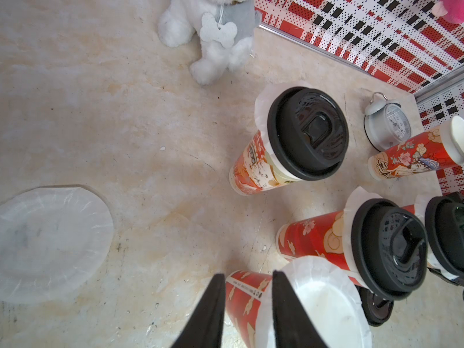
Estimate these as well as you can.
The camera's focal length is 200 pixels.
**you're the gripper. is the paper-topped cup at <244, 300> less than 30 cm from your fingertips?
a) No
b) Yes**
b)

